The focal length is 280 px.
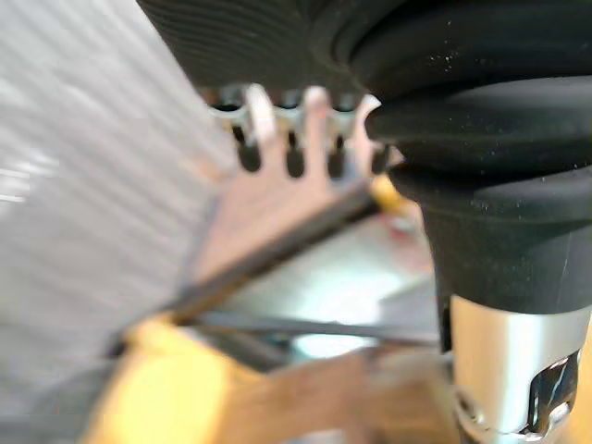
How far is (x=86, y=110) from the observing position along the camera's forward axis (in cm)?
77.1

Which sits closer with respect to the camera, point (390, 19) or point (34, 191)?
point (390, 19)

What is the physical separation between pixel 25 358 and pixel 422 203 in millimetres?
652

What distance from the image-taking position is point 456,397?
90 millimetres

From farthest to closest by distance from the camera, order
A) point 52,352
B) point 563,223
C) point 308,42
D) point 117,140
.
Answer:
1. point 117,140
2. point 52,352
3. point 308,42
4. point 563,223

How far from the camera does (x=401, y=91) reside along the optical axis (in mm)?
62

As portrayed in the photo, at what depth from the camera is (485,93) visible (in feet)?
0.157

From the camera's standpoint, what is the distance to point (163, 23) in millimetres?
72

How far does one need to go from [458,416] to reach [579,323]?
5.2 centimetres

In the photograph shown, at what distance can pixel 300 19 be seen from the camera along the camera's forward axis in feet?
0.219

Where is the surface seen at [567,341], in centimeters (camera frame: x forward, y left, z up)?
(6.4, -6.1, -2.5)

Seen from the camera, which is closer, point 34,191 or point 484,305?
point 484,305

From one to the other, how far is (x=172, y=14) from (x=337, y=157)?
0.359 feet

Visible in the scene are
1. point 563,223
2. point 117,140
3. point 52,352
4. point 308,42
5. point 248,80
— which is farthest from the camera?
point 117,140

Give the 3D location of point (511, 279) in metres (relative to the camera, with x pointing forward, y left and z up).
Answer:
(0.062, -0.046, -0.011)

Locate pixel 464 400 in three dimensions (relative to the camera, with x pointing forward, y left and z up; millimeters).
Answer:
(87, -50, -52)

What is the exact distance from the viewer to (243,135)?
0.144 metres

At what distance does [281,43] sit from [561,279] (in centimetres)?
8.7

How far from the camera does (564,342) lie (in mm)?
65

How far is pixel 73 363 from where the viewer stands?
0.497 metres

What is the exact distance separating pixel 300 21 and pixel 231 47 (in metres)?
0.022

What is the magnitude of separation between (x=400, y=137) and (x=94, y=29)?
129.3 centimetres

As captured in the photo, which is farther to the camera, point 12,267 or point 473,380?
point 12,267
